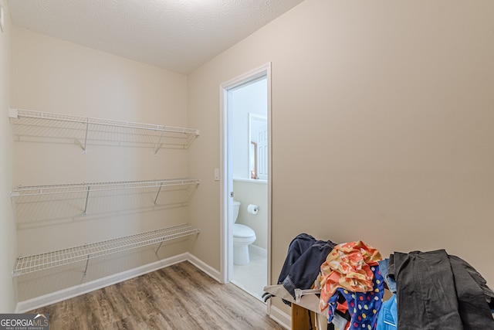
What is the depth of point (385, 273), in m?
0.957
